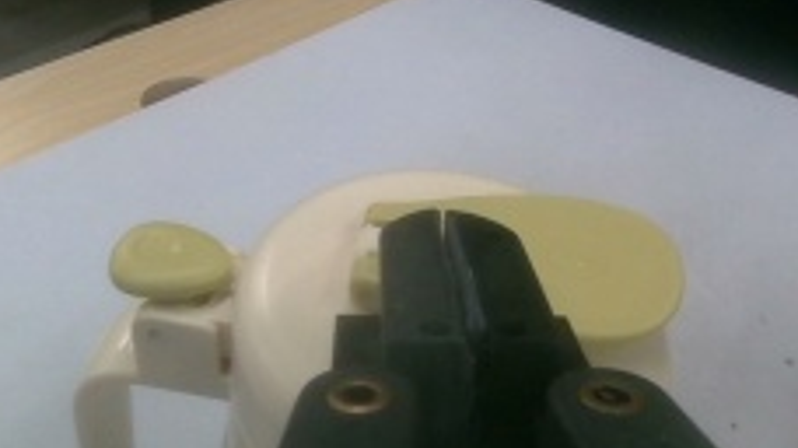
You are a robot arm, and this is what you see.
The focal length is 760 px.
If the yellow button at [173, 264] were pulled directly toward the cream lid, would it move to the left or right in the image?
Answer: right
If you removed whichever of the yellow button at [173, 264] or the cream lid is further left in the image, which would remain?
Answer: the cream lid
